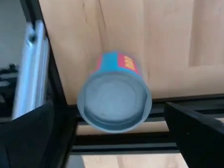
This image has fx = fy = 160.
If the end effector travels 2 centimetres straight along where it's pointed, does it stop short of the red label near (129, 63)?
Yes
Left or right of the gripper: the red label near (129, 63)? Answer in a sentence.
Relative to the gripper, the red label near (129, 63) is on the right.
